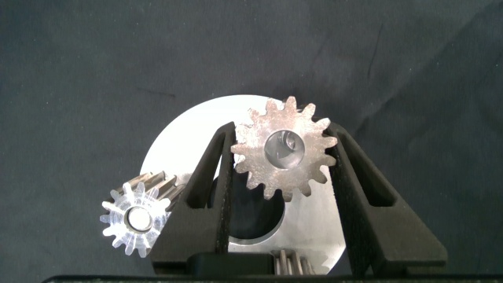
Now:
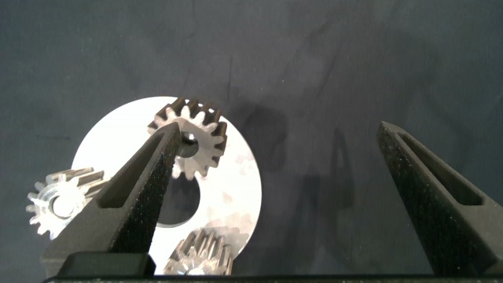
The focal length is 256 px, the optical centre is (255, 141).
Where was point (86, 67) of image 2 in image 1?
[207, 14]
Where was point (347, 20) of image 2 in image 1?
out of view
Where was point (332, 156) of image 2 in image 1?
[477, 160]
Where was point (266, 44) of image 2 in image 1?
[427, 15]
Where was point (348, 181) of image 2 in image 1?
[490, 192]
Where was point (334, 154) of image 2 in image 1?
[480, 159]
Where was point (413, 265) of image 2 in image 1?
out of view
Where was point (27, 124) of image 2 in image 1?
[130, 73]
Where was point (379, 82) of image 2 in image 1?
out of view
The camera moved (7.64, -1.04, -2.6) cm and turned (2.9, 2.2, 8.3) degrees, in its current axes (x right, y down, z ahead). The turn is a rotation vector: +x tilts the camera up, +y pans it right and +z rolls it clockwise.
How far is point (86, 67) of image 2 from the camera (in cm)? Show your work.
Same point in image 1: (207, 14)
Lens distortion: small
Without the rotation = (207, 14) rotated by (-2.9, -2.2, -8.3) degrees = (181, 37)
Parallax in x = 181 − 86 = 95 px
Pixels from centre = 181 − 255 = -74 px
Depth = (focal length × move right − pixels from centre × move ahead) ÷ parallax = (256 × 7.64 − (-74) × (-2.6)) ÷ 95 = (1955.84 − 192.4) ÷ 95 = 1763.44 ÷ 95 = 18.6 cm
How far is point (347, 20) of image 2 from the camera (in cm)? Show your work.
Same point in image 1: out of view, so can't triangulate
Estimated depth ≈ 18.4 cm
